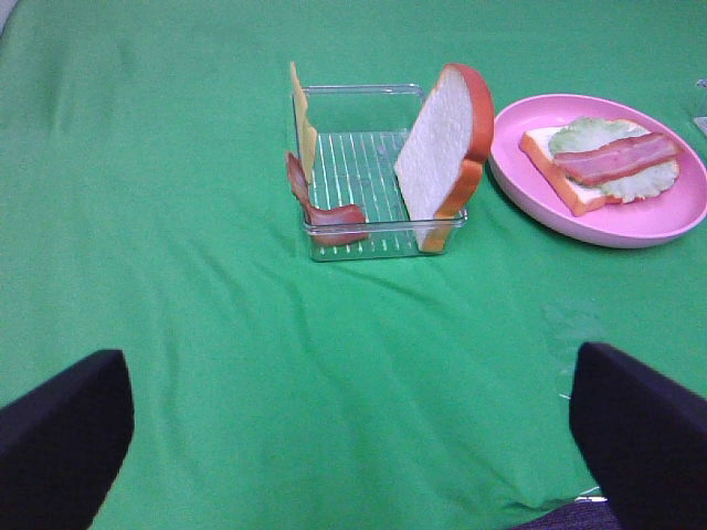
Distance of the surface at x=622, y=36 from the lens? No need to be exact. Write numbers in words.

seventy-five centimetres

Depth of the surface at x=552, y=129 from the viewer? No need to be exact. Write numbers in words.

fifty-six centimetres

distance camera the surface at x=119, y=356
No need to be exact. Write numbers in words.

twelve centimetres

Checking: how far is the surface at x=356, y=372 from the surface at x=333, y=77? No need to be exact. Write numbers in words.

thirty-eight centimetres

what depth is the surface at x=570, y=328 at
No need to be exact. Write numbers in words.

forty-four centimetres

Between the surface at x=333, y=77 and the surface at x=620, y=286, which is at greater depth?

the surface at x=333, y=77

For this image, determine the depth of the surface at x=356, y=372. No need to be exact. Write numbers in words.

forty centimetres

